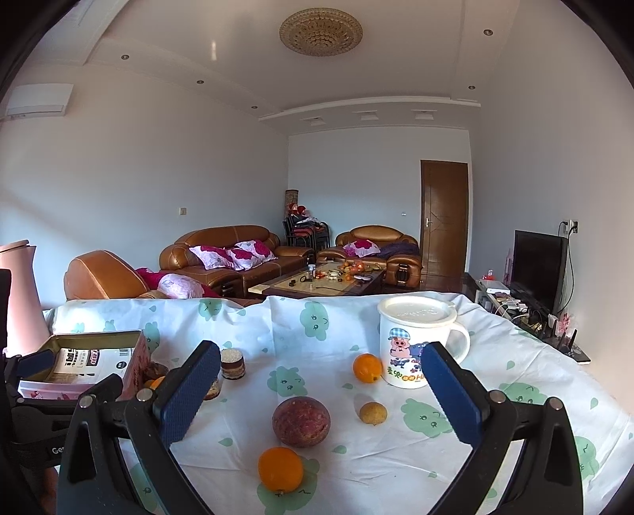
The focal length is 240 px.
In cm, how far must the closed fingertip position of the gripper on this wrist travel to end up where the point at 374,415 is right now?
13.8

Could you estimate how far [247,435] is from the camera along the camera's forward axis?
19.1 cm

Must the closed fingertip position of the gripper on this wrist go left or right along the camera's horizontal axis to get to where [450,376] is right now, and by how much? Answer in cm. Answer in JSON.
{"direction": "right", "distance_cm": 4.9}

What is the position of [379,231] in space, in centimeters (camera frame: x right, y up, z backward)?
(100.0, 70.0, -396.3)

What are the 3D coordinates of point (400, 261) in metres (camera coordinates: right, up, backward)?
(1.104, 0.155, -3.230)

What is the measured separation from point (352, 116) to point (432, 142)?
5.023 feet

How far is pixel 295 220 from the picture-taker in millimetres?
4284

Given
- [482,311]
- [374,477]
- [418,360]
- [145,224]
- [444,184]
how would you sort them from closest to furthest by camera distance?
[374,477] → [418,360] → [482,311] → [145,224] → [444,184]

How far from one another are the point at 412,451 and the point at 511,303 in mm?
1720

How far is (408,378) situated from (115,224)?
8.958 ft

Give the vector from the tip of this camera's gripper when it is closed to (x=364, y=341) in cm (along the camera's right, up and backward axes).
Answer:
(6.7, -6.8, -22.7)

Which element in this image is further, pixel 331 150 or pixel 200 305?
pixel 331 150

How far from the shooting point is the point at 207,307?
0.361 meters

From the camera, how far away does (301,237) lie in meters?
4.201

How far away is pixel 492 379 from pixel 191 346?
1.395 feet

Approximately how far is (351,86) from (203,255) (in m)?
2.984

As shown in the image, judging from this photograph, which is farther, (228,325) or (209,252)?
(209,252)

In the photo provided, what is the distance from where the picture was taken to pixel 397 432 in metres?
0.196

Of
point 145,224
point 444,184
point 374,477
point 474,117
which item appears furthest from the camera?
point 444,184

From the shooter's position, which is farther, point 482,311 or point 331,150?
point 331,150

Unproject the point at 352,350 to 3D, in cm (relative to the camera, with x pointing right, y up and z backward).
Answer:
(5.0, -11.6, -35.0)

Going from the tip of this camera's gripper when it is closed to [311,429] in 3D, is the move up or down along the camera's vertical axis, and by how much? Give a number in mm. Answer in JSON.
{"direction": "down", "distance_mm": 92}

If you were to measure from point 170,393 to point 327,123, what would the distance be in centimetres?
477.5

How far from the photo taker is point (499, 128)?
79.74 inches

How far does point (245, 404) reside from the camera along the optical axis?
0.235 meters

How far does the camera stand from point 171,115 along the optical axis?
83.44 inches

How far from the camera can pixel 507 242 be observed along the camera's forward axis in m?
2.244
